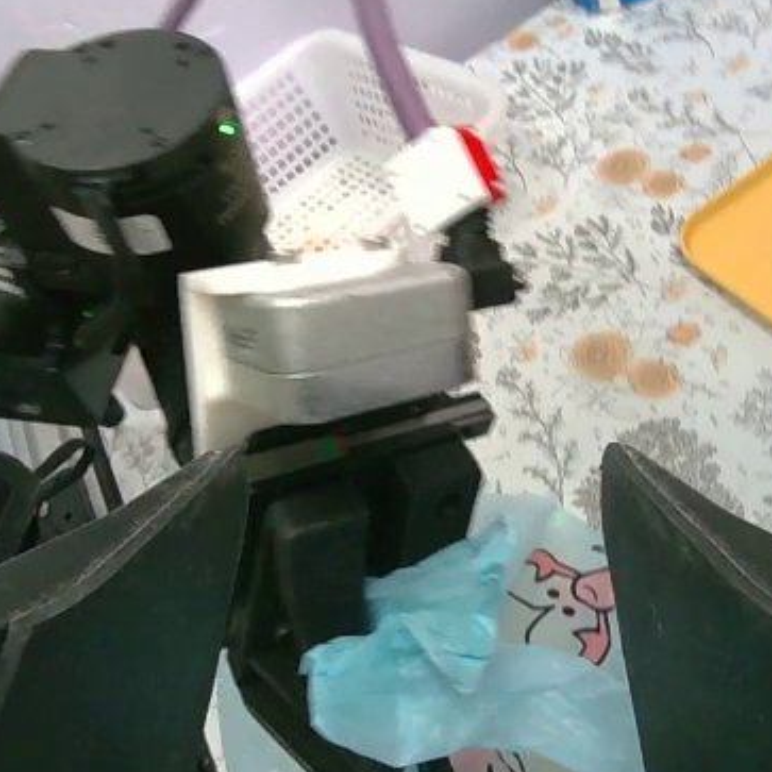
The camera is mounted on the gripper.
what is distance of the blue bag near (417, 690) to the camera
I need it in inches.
The blue bag sits about 7.6 in away.
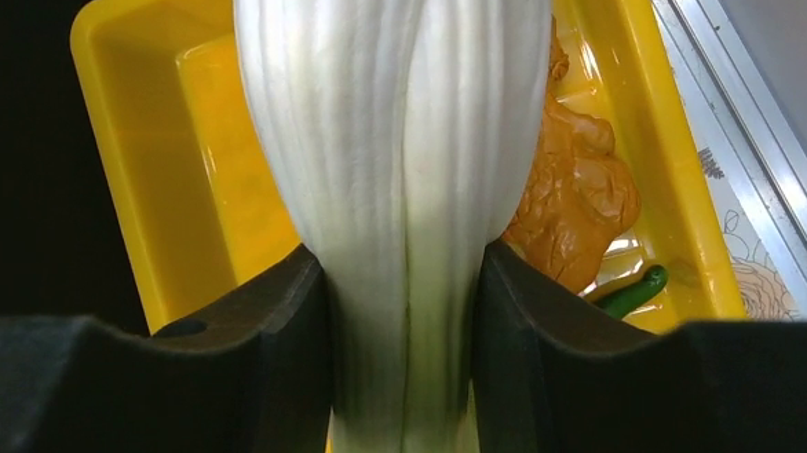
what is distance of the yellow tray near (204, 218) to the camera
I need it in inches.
The yellow tray sits about 11.4 in away.
